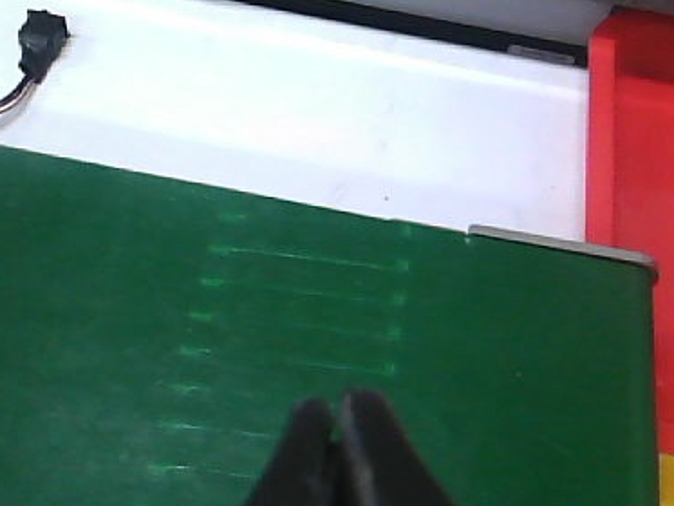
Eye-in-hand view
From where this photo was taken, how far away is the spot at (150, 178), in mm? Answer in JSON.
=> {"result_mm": 363}
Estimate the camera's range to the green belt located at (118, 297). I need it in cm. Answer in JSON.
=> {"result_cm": 33.6}
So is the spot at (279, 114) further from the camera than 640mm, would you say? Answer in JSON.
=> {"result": false}
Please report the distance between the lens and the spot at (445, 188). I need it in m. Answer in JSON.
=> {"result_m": 0.461}
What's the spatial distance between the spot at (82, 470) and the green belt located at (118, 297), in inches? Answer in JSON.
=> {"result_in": 2.6}
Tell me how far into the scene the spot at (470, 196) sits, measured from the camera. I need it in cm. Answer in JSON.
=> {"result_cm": 46.1}
